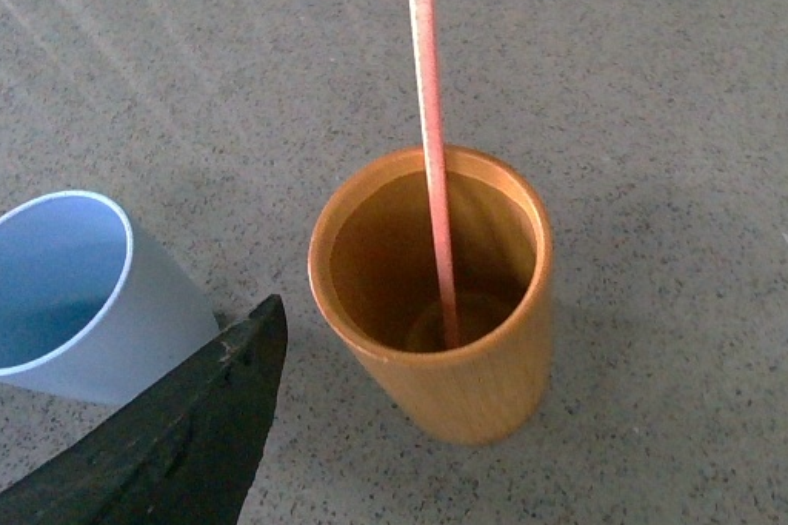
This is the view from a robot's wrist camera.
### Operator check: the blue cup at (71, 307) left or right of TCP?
left

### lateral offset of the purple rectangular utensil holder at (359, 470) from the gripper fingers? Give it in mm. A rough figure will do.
no purple rectangular utensil holder visible

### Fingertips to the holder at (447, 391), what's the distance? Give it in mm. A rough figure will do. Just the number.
117

